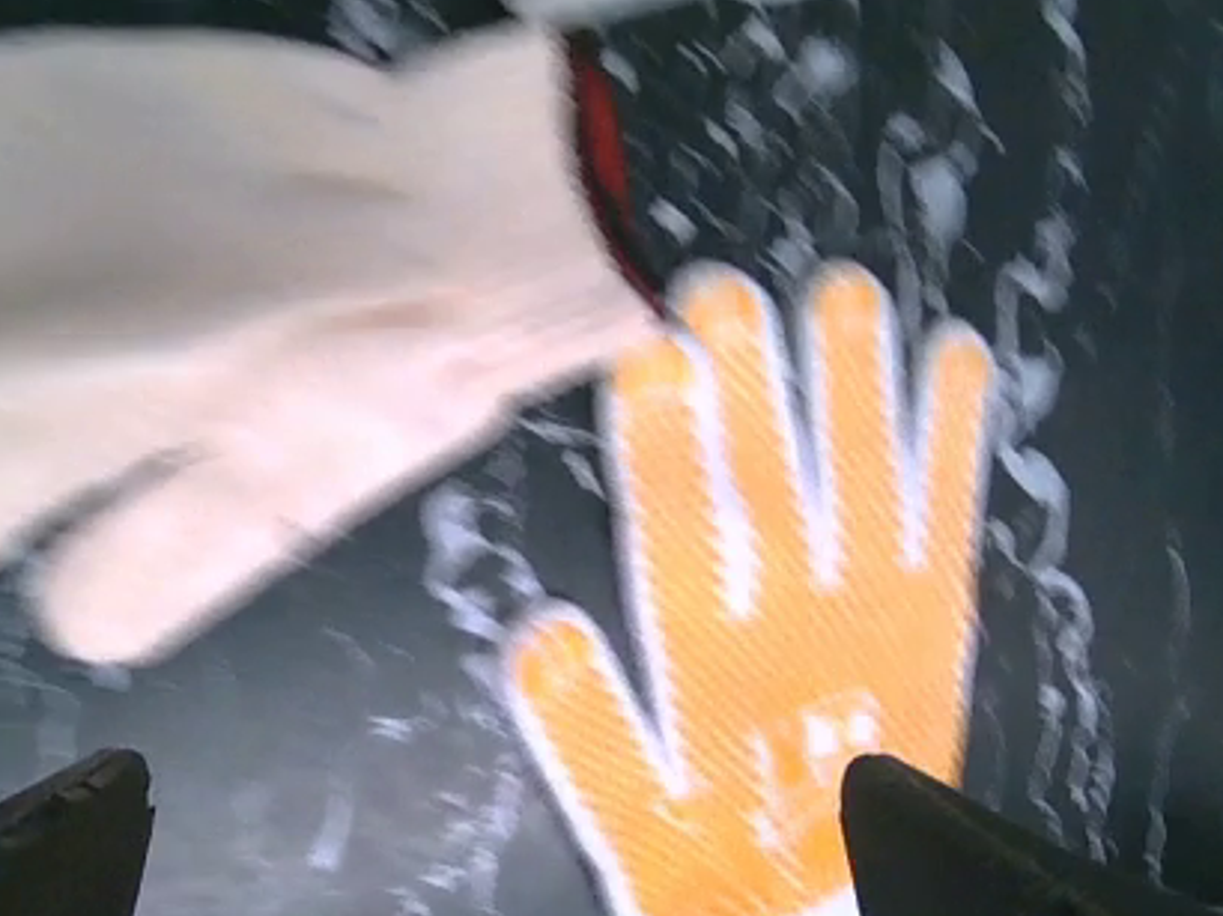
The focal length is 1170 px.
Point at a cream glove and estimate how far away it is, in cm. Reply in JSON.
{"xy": [219, 284], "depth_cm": 23.3}
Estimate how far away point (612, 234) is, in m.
0.269
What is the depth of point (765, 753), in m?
0.317
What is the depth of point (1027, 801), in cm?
36.7
